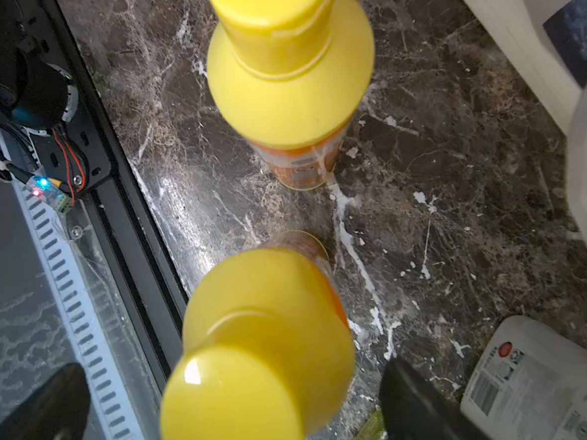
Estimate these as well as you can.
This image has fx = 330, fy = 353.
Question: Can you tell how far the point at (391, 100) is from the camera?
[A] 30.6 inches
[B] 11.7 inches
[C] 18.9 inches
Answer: B

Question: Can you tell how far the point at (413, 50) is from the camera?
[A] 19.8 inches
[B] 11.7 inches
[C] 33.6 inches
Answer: B

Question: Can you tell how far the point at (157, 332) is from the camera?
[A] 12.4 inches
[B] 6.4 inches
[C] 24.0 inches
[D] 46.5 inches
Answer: A

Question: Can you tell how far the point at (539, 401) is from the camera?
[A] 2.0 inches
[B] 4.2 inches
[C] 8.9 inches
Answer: C

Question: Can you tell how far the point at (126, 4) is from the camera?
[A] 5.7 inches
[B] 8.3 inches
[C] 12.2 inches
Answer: C

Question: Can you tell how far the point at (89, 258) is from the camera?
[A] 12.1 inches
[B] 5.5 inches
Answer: A

